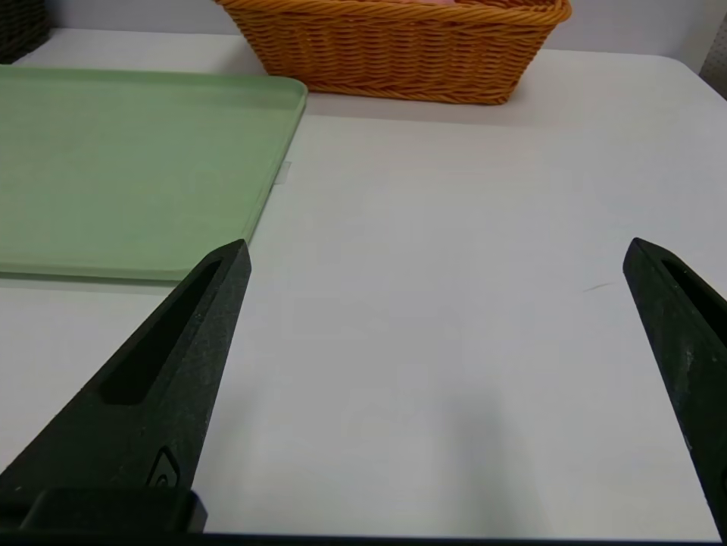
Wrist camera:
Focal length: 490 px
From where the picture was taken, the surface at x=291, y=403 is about 20.8 centimetres away.
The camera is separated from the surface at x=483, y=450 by 19.0 centimetres.
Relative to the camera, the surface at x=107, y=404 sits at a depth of 7.3 centimetres.
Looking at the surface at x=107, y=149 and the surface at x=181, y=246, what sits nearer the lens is the surface at x=181, y=246.
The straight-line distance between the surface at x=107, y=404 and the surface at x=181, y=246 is 22.5 centimetres.
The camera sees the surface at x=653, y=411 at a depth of 20.1 centimetres.
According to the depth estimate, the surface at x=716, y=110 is 44.1 centimetres from the camera.
